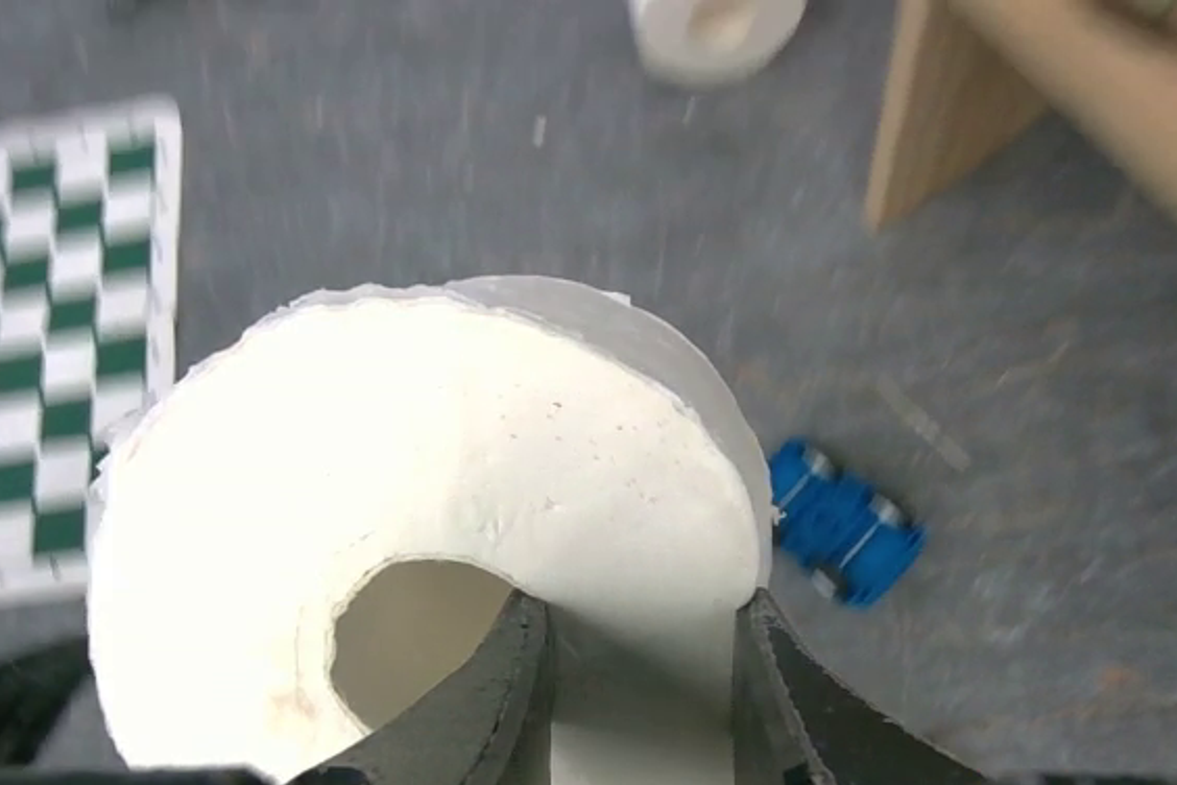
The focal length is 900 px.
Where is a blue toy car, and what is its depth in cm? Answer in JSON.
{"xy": [850, 537], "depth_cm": 46.8}
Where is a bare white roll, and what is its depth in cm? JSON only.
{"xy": [433, 437], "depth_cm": 12.4}
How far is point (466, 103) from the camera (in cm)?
59.9
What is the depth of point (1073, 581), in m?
0.482
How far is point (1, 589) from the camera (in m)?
0.558
